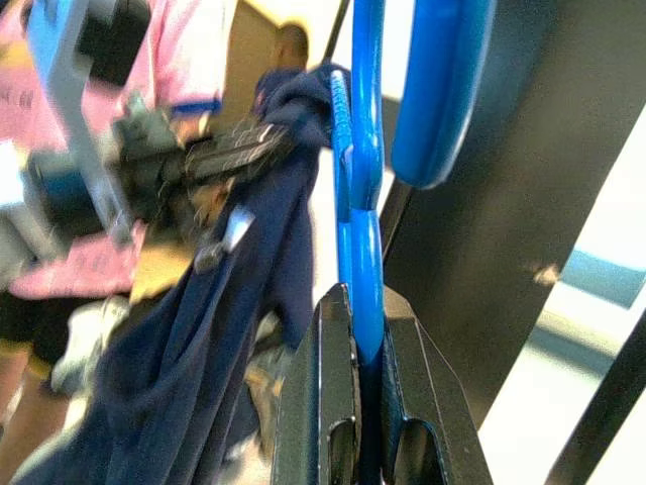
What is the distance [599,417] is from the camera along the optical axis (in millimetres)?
917

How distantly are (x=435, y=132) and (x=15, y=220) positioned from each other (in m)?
0.21

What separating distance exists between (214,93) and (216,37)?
0.10 metres

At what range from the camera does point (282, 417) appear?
0.07m

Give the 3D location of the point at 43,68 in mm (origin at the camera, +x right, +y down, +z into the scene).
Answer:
(-112, -66, 160)

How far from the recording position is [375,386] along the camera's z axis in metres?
0.07

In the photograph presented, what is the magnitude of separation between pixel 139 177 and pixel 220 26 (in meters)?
0.65

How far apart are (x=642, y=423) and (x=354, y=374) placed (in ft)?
3.70

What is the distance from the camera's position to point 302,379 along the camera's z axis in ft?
0.23

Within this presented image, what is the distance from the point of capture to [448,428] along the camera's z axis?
2.48 inches

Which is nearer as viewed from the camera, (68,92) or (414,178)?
(414,178)

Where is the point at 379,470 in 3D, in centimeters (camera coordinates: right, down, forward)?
(0.9, 4.1, 7.0)

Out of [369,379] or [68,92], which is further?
[68,92]

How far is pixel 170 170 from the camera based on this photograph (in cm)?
21.8

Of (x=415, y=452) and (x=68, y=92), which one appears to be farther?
(x=68, y=92)

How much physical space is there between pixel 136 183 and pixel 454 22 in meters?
0.20

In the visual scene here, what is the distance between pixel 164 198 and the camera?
0.727 feet

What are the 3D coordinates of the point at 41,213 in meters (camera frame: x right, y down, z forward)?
(-0.143, -0.011, 0.203)

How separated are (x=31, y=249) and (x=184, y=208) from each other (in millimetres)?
78

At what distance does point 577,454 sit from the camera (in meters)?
0.93

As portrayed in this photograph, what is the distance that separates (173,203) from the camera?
0.736ft
